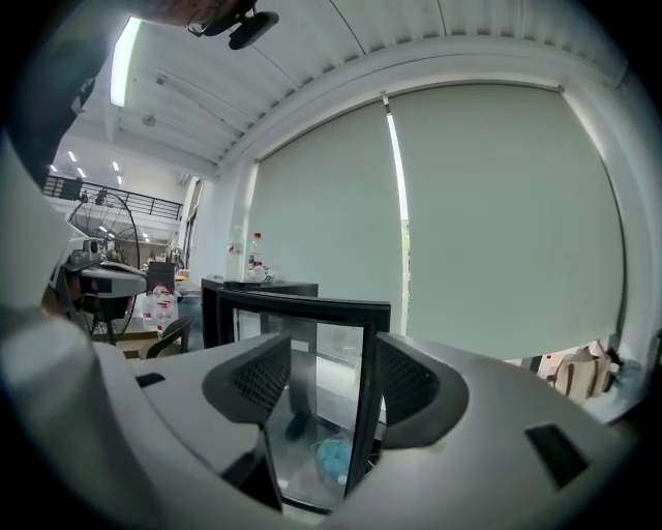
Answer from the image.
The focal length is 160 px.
Prompt: Does the camera see point (201, 244) at a greater distance than point (308, 316)?
Response: Yes

Prompt: Find the distance between point (199, 297) and the camera. Measure in cm.
Response: 130 centimetres

Prompt: How far away from the viewer does point (395, 312) sit? Measure in cm.
Response: 85 centimetres

Prompt: I'd like the distance from the camera to point (216, 226). Measure in cm.
Response: 191 centimetres

Prompt: Where along the depth axis is point (328, 124), counting from the camera? Measure in cm.
Response: 125 centimetres

